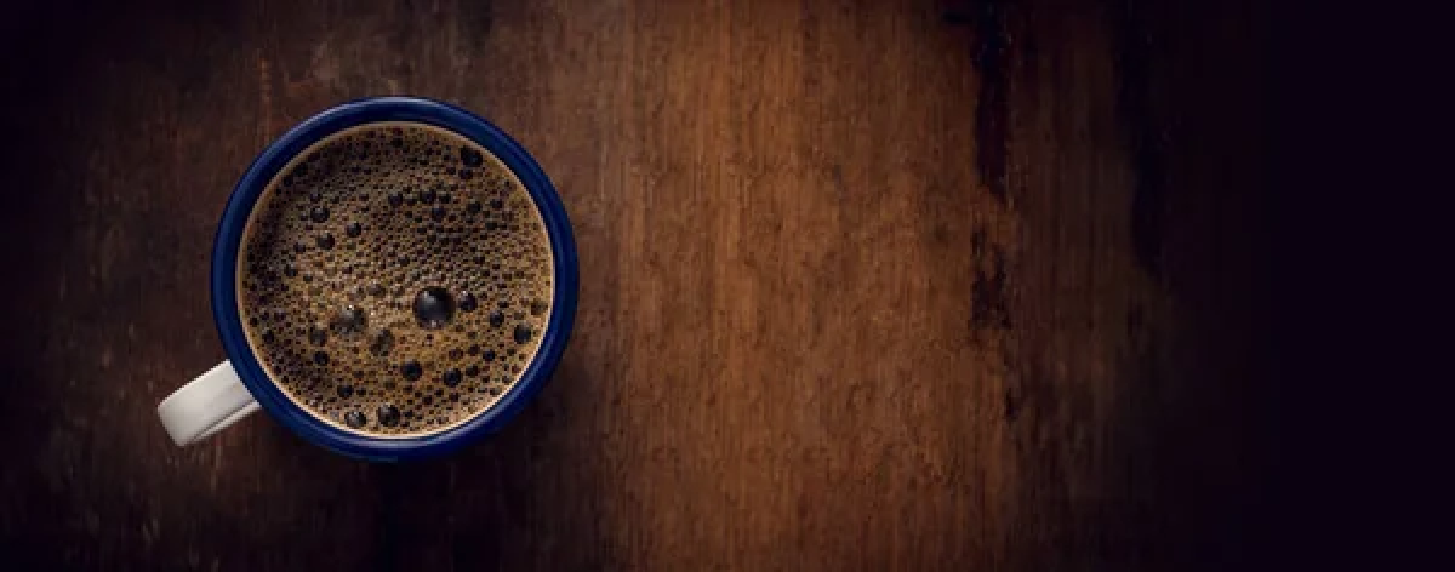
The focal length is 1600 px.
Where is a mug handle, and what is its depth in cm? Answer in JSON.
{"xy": [207, 405], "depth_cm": 36.8}
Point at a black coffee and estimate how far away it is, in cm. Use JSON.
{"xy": [396, 279], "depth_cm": 39.4}
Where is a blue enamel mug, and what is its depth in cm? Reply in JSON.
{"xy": [255, 379], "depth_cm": 36.9}
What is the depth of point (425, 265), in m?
0.395
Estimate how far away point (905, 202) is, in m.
0.424
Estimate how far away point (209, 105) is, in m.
0.413
